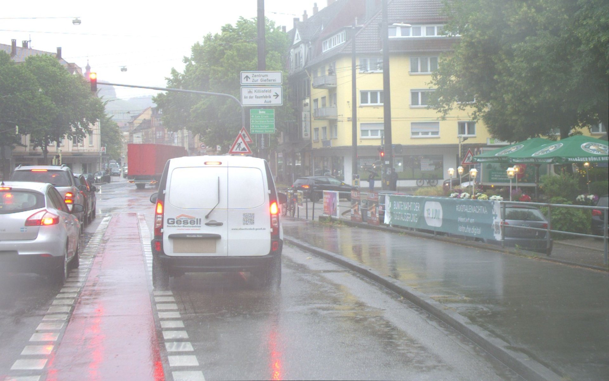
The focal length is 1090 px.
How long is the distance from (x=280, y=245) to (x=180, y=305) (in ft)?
4.82

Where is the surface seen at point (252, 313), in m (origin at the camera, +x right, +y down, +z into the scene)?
(-0.63, 1.59, 13.80)

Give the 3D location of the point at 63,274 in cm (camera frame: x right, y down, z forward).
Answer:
(-326, 119, 1483)

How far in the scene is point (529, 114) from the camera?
46564 mm

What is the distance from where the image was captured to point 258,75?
45595 mm

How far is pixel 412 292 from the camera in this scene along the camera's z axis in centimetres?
1349

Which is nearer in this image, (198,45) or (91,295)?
(91,295)

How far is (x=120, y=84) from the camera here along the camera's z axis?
48074mm

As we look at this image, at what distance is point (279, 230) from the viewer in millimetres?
13883

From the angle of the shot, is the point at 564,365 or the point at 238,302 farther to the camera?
the point at 238,302

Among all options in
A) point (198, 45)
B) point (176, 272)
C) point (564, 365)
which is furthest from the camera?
point (198, 45)

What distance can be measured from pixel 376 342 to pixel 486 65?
40.5 m

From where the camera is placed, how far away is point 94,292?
13.9 m

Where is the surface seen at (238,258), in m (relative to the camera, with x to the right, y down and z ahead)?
(-0.81, 0.91, 13.82)

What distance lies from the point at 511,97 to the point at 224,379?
36.3 m

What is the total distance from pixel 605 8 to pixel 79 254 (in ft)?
41.9

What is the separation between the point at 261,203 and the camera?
547 inches

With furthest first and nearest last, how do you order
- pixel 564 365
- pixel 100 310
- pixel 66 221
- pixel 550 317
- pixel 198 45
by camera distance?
pixel 198 45 > pixel 66 221 > pixel 100 310 > pixel 550 317 > pixel 564 365

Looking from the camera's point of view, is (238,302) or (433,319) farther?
(238,302)

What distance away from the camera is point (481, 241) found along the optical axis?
20922 millimetres

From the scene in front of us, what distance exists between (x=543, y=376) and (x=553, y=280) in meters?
6.27

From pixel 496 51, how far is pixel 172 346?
122 feet

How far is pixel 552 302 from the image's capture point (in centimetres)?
1197
